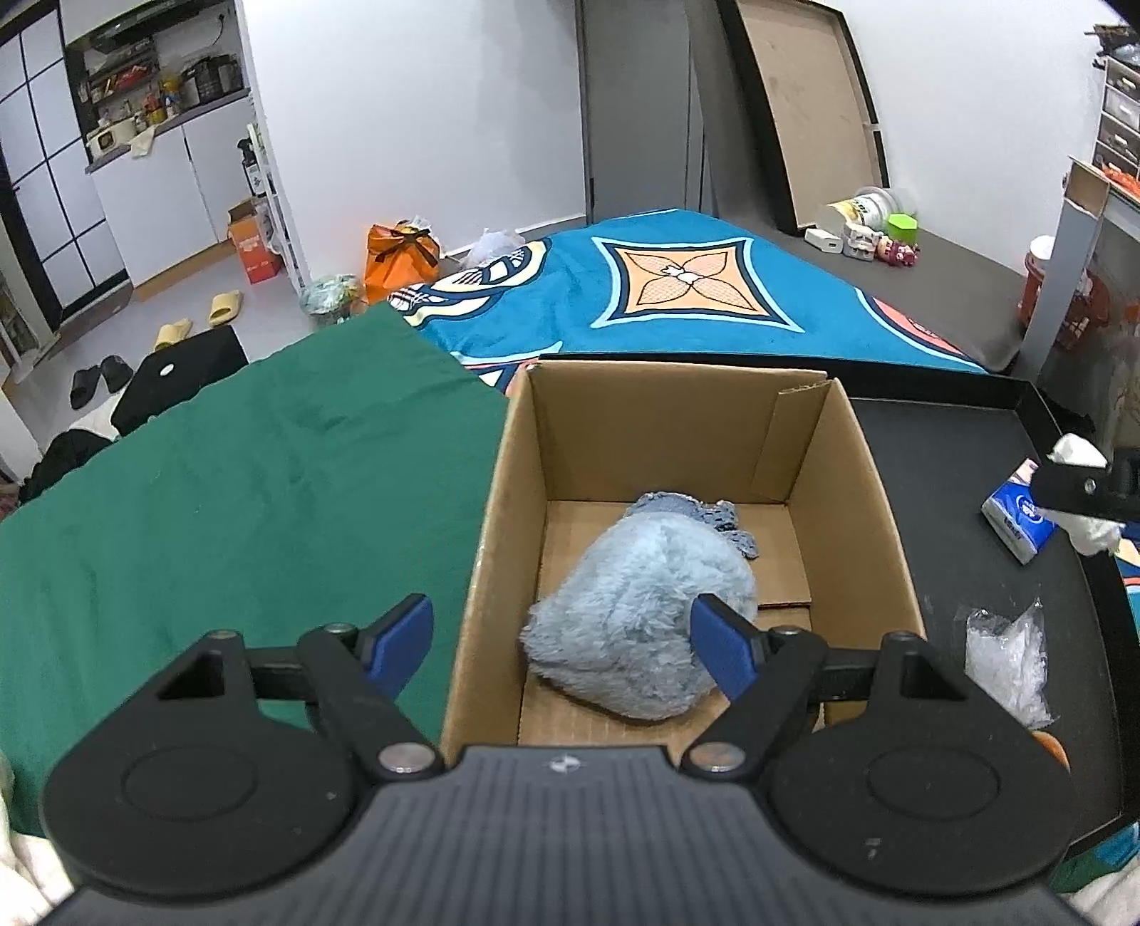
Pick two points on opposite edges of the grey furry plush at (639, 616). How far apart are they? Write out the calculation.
Real size ≈ 8.1 cm
Edges: (591, 701), (694, 521)
Size in pixels = √((694 - 591)² + (701 - 521)²) = 207 px
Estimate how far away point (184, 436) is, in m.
0.40
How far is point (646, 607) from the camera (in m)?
0.17
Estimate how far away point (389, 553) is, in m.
0.30
